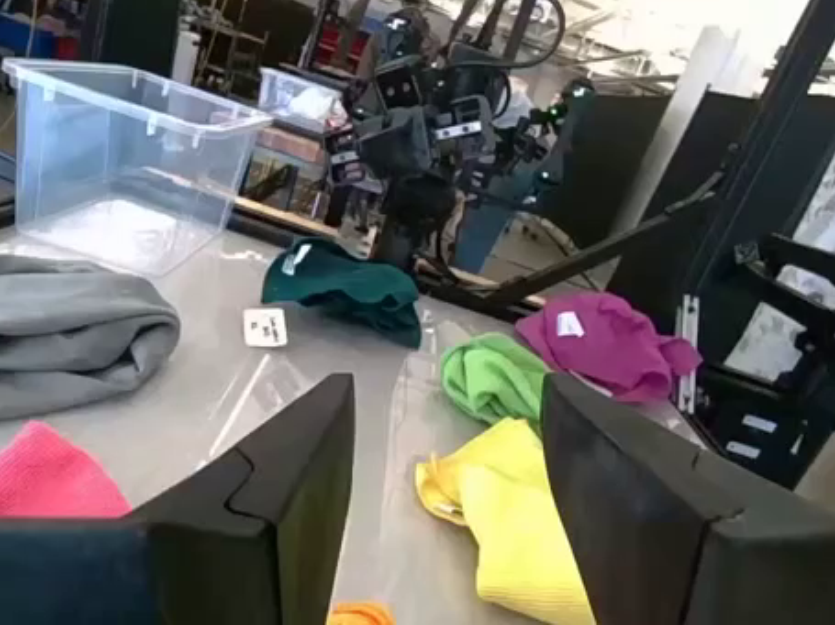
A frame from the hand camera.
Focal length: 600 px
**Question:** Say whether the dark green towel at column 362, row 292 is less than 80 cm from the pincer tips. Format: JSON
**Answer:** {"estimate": true}

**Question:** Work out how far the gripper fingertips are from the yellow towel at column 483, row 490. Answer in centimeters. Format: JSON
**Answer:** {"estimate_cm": 27.4}

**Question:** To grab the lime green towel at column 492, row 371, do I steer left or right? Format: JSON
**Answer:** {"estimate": "right"}

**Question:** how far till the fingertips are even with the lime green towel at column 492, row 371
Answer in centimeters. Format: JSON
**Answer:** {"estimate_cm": 33.7}

